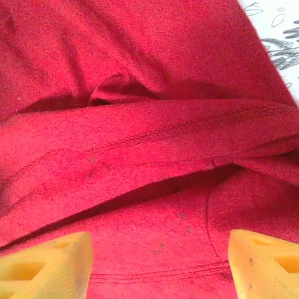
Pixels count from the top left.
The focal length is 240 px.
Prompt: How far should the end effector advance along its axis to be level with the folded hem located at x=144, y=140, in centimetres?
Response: 7.5 centimetres ahead.

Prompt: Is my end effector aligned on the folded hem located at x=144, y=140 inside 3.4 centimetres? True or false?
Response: true

